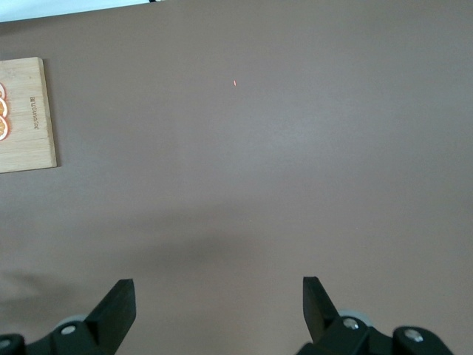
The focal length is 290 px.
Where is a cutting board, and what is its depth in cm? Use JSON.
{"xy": [26, 142], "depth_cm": 62.3}
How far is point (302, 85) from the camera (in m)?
0.607
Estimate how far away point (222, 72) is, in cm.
61.1
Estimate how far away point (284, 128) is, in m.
0.615
